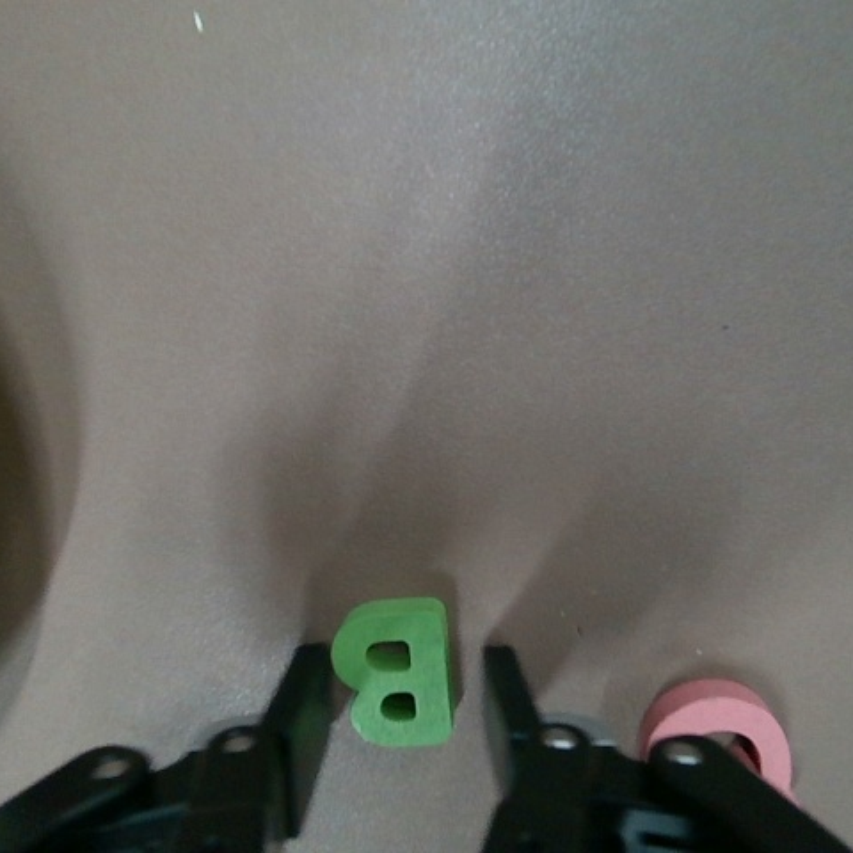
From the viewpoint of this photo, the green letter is 15 centimetres away.
